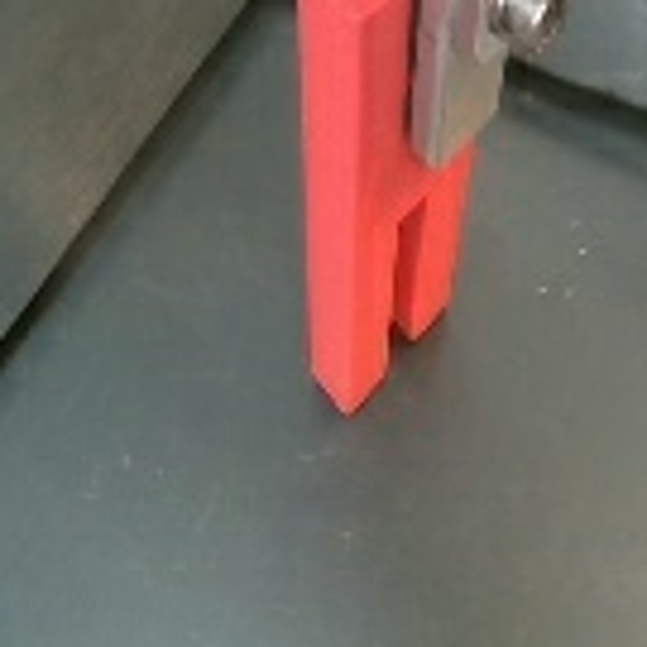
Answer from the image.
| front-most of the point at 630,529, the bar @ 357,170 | the bar @ 357,170 |
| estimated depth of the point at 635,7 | 22.6 cm |
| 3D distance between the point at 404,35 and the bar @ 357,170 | 2.3 cm |
